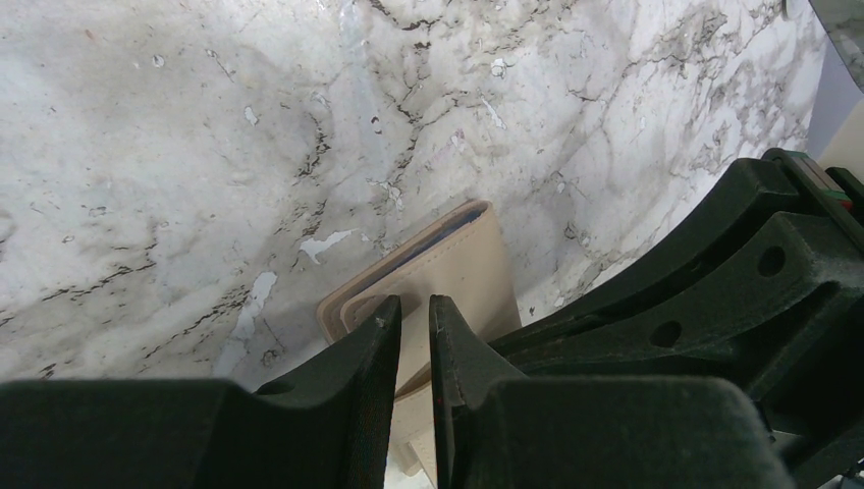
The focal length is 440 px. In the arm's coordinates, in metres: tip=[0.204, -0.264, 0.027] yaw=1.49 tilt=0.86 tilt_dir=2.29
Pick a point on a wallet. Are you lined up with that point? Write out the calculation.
Wallet: at (451, 262)
Going straight down, the gripper lands at: (381, 287)
Offset right in the image ≈ 0.022 m
Offset up in the image ≈ 0.009 m
Image right, in the arm's axes = (cos(yaw), sin(yaw)) = (cos(1.49), sin(1.49)) = (0.081, 0.997)
Image up, in the arm's axes = (-sin(yaw), cos(yaw)) = (-0.997, 0.081)
Move = offset right * image right + offset up * image up = 0.022 * (0.081, 0.997) + 0.009 * (-0.997, 0.081) = (-0.007, 0.023) m
Goal = tip + move = (0.204, -0.264) + (-0.007, 0.023) = (0.197, -0.241) m
Length of the move = sqrt((-0.007)^2 + 0.023^2) = 0.024 m
Lined up (within 0.02 m)? 0.024 >= 0.02, so no
